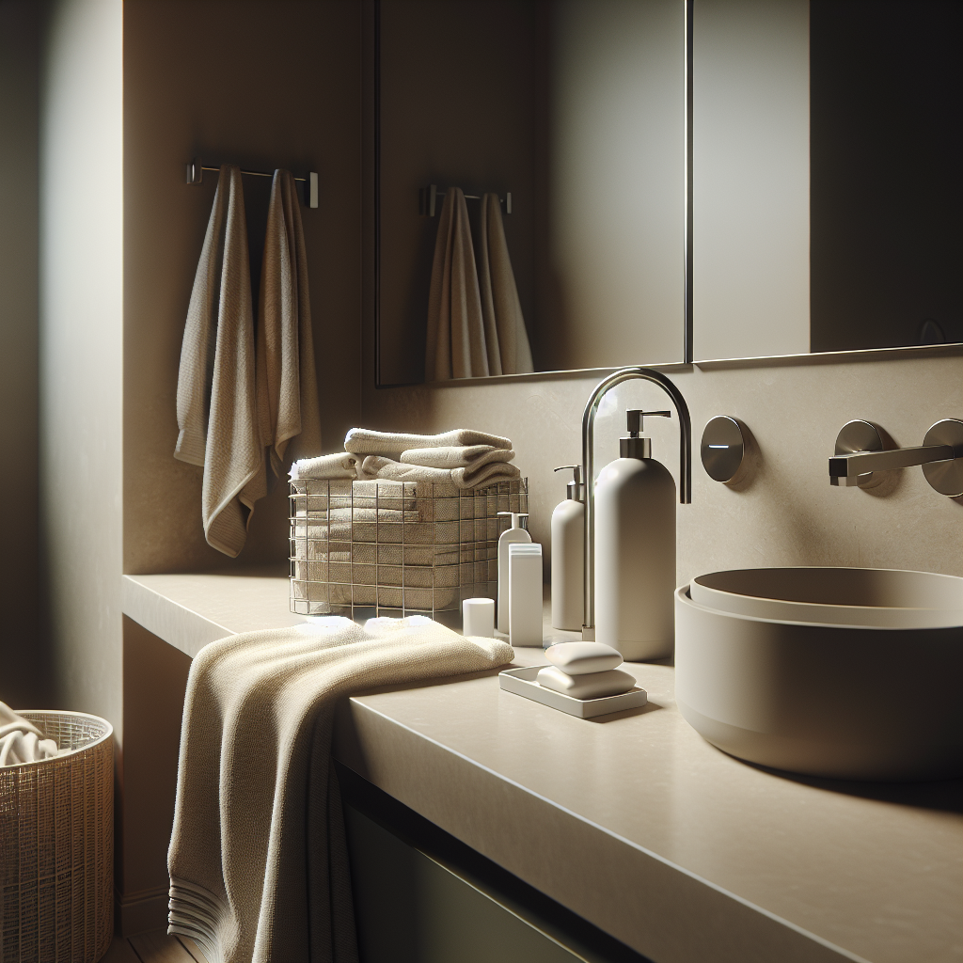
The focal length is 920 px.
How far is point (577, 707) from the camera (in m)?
0.85
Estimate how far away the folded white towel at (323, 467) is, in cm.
130.3
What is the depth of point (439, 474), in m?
1.28
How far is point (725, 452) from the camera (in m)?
1.15
